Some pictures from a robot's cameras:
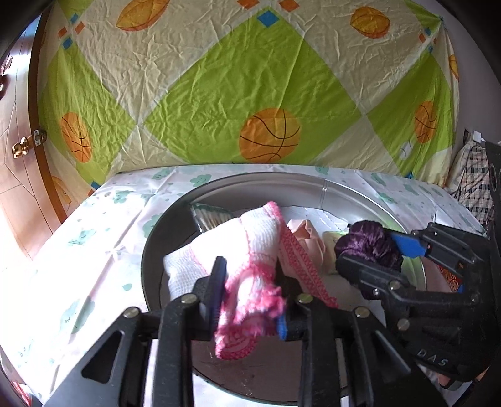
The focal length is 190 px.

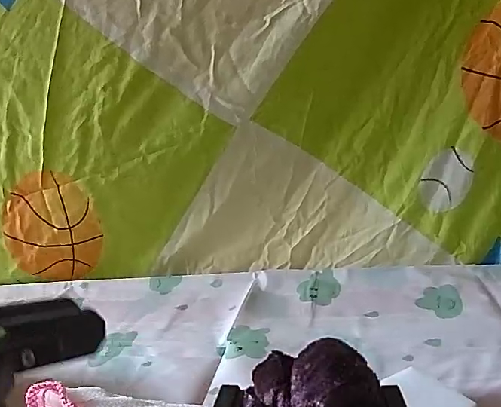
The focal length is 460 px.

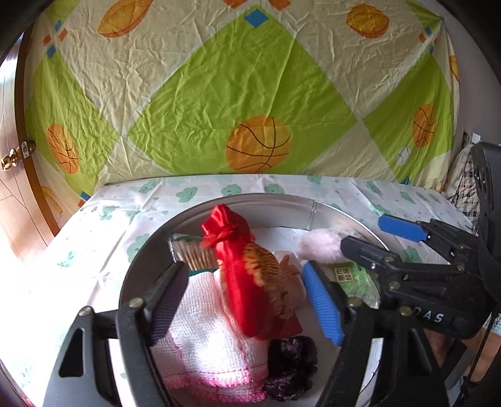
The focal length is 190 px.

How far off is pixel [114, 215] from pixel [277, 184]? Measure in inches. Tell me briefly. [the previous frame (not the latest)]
About 7.4 inches apart.

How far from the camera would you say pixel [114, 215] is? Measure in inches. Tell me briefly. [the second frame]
I'd estimate 20.3 inches.

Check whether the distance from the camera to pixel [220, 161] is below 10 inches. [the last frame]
No.

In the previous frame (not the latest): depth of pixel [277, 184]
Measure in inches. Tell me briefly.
Its depth is about 19.5 inches.

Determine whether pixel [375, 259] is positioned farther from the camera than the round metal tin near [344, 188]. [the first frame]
No.

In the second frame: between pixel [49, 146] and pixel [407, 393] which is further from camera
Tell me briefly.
Pixel [49, 146].

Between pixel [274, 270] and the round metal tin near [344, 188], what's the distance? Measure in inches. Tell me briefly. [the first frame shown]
About 7.8 inches.

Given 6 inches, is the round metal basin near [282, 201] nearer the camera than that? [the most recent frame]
No.

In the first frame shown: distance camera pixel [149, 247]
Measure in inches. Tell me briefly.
Looks like 5.6 inches.

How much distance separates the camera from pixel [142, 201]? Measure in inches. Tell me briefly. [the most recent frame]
I'd estimate 14.8 inches.

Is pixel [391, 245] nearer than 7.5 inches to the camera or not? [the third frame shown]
No.

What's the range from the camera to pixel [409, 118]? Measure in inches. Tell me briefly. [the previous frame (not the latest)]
Maybe 17.9 inches.

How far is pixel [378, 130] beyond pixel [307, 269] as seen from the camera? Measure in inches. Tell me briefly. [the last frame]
About 11.2 inches.

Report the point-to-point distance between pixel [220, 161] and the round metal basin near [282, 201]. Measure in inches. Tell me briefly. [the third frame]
Around 8.8 inches.

